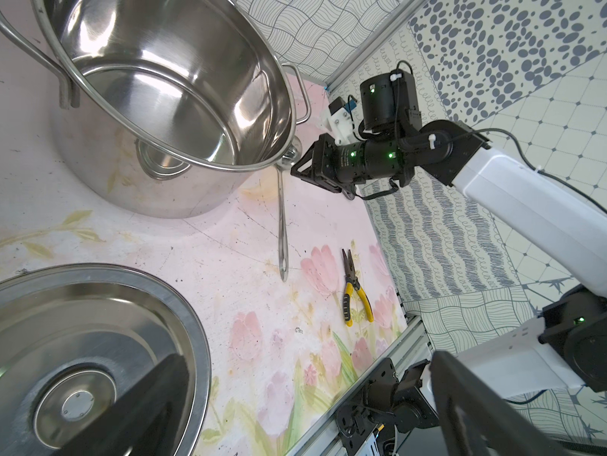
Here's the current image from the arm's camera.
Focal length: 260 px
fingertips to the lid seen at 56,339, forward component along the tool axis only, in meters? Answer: 0.113
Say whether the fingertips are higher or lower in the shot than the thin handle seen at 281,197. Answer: lower
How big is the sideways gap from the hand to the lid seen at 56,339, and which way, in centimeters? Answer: 24.8 left
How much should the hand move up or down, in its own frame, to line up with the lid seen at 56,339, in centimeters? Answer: 12.1 down
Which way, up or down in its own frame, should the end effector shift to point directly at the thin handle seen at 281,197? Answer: down
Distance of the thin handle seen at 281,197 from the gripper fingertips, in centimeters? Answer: 44.7
